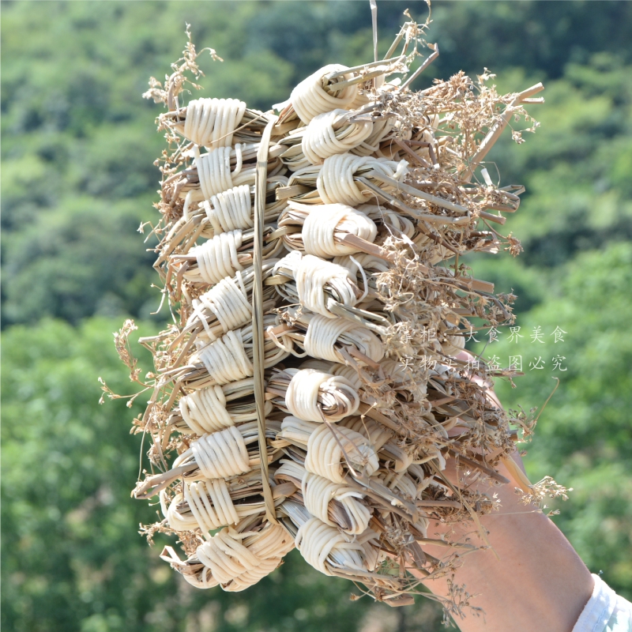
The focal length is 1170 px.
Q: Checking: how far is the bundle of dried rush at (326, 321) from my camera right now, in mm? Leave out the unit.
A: 499
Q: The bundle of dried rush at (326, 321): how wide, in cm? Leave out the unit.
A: 17.5
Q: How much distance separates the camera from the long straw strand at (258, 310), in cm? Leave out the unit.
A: 52.1
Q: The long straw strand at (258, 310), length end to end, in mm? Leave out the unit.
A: 178
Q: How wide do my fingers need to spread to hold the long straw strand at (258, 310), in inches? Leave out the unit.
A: 0.2
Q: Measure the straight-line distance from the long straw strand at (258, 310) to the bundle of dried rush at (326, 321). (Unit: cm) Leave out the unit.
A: 3.8
